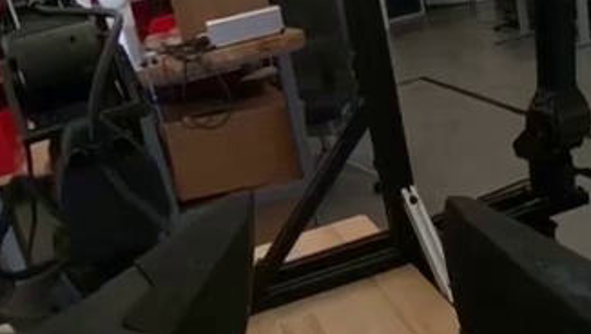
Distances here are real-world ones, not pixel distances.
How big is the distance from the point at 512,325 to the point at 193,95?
8.189 ft

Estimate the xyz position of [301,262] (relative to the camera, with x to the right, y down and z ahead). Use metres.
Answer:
(0.010, 0.134, 0.846)

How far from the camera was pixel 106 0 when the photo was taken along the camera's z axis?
2.139 meters

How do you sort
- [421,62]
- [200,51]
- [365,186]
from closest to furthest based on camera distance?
[200,51], [365,186], [421,62]

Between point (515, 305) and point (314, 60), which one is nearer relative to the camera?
point (515, 305)

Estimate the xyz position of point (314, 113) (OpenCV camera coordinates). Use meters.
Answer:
(0.096, -0.271, 2.929)

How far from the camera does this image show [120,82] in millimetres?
408

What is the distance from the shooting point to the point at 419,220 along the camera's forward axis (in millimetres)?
765

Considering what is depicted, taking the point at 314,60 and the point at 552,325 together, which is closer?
the point at 552,325

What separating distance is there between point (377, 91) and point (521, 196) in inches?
12.02

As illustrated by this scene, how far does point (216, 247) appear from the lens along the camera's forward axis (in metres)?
0.082

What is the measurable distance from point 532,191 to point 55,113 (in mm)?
707

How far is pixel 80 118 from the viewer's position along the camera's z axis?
38.1 cm

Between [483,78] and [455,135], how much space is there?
1.364m

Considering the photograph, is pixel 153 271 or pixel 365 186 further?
pixel 365 186

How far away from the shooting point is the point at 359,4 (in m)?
0.696

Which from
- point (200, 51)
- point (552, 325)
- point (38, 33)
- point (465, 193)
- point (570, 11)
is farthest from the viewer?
point (465, 193)

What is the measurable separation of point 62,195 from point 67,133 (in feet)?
0.133

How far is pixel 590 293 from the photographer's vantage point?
69mm

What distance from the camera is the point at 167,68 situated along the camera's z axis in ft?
7.313

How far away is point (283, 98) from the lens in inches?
96.25

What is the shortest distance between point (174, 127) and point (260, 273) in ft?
5.275

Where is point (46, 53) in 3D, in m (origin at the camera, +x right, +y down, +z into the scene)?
(-0.165, -0.075, 0.386)
